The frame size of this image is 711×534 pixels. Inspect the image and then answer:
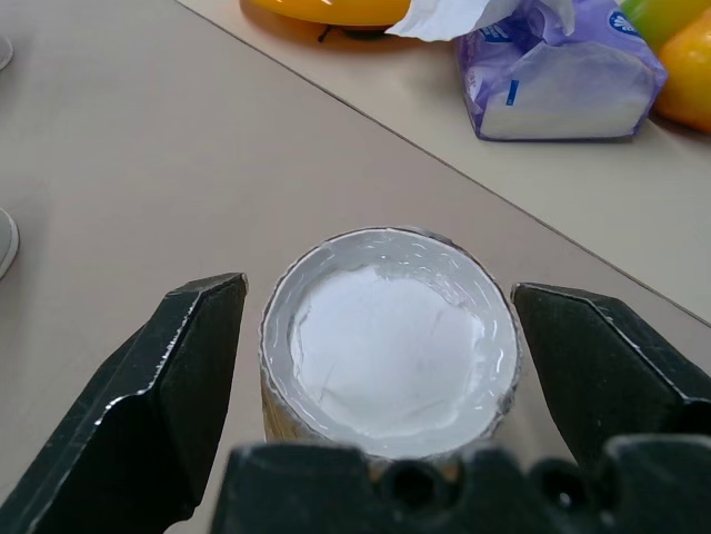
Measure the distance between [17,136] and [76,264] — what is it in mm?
103

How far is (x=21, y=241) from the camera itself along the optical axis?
0.190 meters

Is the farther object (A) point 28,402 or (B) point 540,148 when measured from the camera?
(B) point 540,148

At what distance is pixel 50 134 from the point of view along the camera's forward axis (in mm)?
236

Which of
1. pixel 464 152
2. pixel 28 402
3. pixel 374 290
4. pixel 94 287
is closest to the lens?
pixel 374 290

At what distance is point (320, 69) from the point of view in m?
0.293

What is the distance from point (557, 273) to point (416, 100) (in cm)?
14.3

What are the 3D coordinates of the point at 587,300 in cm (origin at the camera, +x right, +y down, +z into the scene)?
(4.1, 0.7, 7.7)

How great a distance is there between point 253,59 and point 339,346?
0.883 ft

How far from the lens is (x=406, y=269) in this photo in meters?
0.098

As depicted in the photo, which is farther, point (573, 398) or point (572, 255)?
point (572, 255)

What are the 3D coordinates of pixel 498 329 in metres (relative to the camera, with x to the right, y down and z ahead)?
(0.029, 0.013, 0.086)

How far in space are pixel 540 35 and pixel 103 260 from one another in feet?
0.785

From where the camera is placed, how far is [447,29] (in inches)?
9.88

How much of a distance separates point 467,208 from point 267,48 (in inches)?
7.42

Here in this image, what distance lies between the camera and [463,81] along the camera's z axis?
272 millimetres

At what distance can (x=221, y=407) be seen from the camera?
8.7cm

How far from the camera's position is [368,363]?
0.085 meters

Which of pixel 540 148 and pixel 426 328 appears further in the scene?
pixel 540 148

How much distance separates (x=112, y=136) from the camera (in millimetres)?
238

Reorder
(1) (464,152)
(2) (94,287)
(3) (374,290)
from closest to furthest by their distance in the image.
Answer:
(3) (374,290), (2) (94,287), (1) (464,152)

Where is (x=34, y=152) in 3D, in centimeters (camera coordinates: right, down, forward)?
(-16.3, -5.7, 22.6)

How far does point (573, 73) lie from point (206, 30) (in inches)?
9.74
